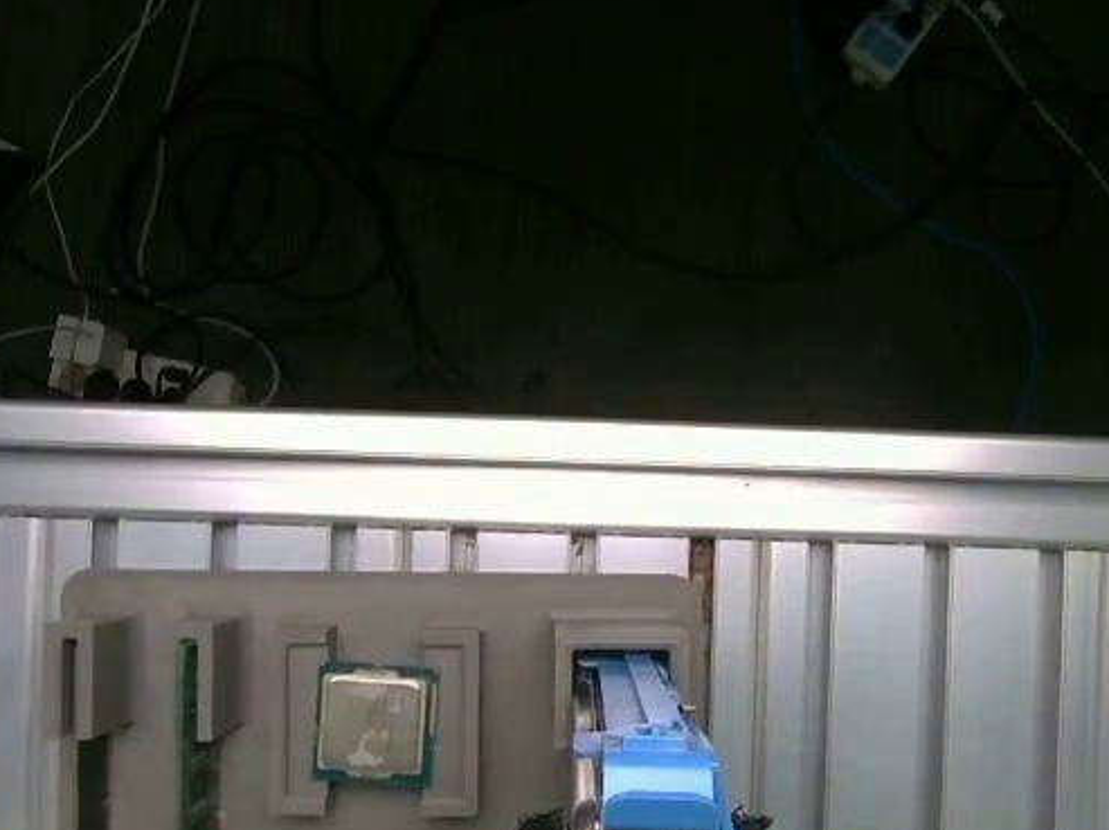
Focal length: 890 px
The physical width of the processor chip comes out to 3.5 cm.
The camera is separated from the power strip seen at (84,345) by 104.6 cm.
